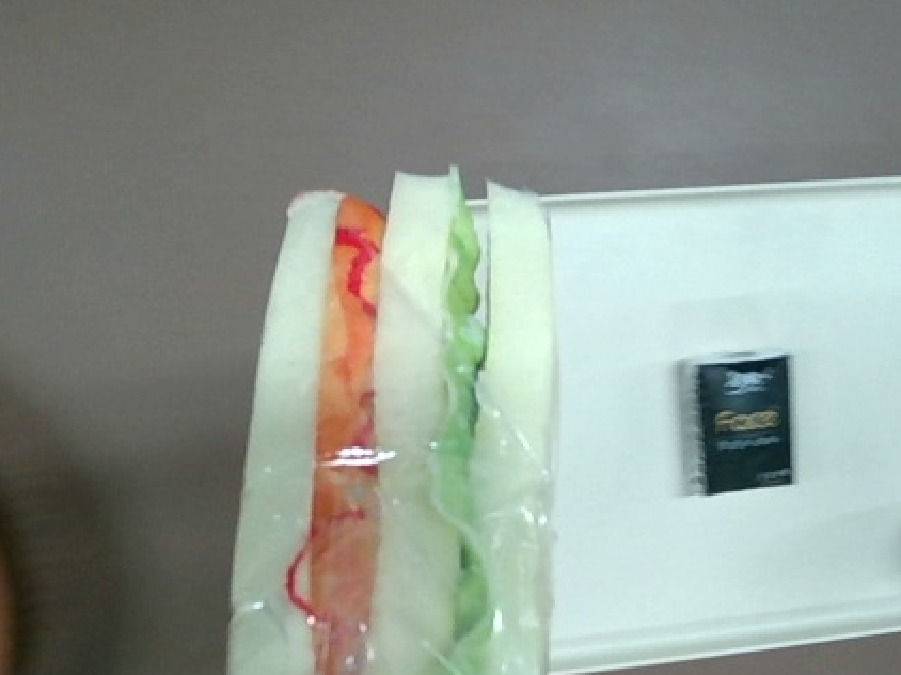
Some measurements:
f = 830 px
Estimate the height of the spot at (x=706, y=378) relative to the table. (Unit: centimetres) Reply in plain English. The spot at (x=706, y=378) is 2.8 centimeters above the table.
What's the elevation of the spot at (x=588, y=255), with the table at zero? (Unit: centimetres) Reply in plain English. Measured up from the table, the spot at (x=588, y=255) is at 0.0 centimeters.
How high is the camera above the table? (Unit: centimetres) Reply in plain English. The lens's height over the table is 44.6 centimeters.
